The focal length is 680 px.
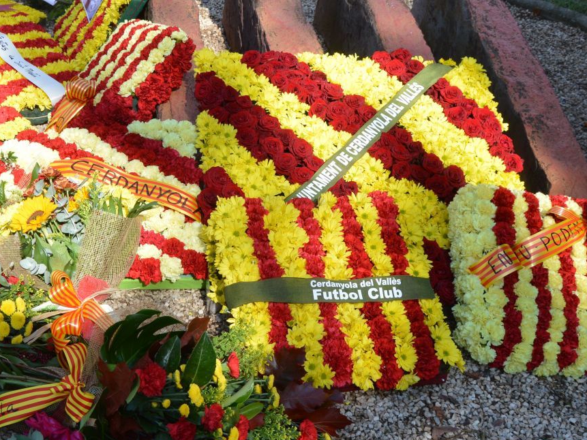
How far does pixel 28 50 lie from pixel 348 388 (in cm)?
356

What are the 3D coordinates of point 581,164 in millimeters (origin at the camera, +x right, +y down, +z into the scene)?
(1610, -318, 4139)

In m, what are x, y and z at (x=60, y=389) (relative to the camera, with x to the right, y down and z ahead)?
(-0.91, 0.67, 2.59)

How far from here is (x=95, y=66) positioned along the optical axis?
4616mm

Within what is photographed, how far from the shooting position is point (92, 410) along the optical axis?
7.73 feet

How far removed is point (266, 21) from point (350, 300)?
2455mm

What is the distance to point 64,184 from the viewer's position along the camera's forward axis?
11.4ft

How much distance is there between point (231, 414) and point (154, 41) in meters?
2.92

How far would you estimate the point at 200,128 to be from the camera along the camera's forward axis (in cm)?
408

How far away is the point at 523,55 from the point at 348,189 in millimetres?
1728

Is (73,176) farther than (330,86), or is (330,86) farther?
(330,86)

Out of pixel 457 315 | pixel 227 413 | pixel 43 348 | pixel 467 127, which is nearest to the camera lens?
pixel 227 413

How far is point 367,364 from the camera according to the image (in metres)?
3.17

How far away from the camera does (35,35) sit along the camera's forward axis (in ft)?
17.2

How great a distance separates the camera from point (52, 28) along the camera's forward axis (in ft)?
18.9

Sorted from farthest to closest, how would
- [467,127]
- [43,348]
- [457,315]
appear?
[467,127] > [457,315] > [43,348]

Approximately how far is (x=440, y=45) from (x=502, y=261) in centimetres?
233

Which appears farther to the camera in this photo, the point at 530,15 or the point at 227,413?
the point at 530,15

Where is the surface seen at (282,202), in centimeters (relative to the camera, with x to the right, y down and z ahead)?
(-6, -9, 354)

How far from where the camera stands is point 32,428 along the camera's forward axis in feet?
8.24

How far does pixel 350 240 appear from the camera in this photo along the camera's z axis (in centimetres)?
348

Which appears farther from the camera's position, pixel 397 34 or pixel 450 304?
pixel 397 34

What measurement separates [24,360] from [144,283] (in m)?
0.79
